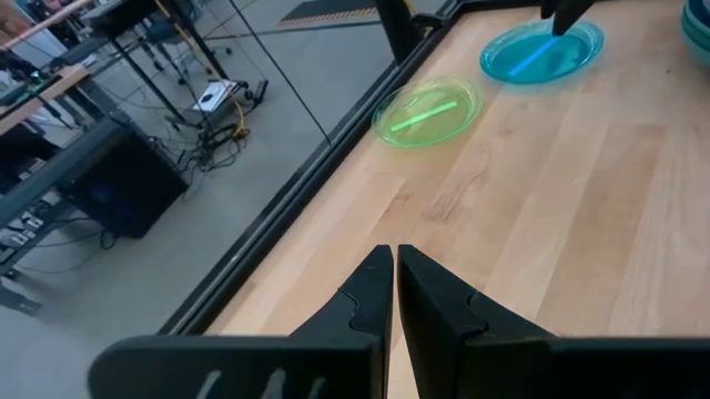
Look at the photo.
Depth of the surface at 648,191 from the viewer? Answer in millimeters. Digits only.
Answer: 321
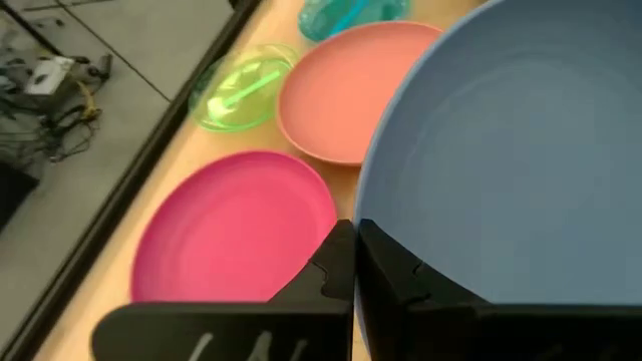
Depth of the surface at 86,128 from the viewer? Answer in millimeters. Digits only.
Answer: 2209
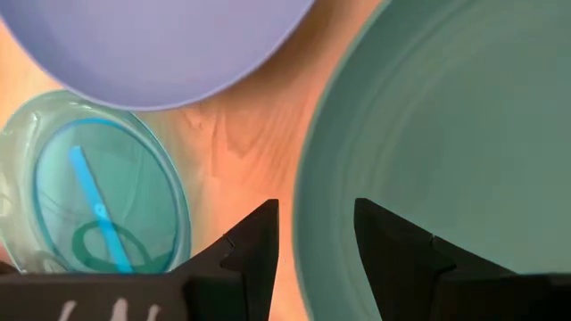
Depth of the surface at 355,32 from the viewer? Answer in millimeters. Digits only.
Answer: 136
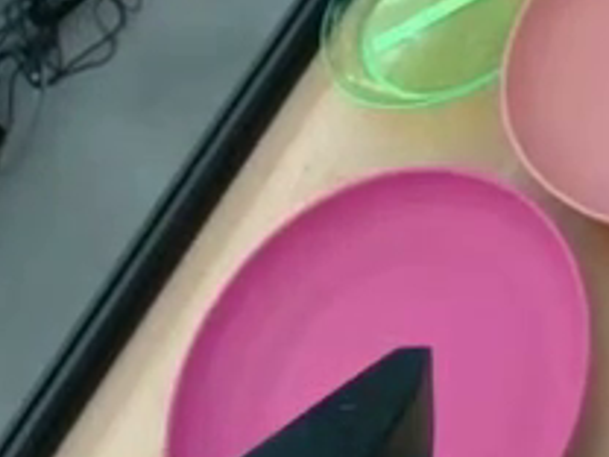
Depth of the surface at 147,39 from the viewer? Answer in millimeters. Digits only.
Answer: 2565
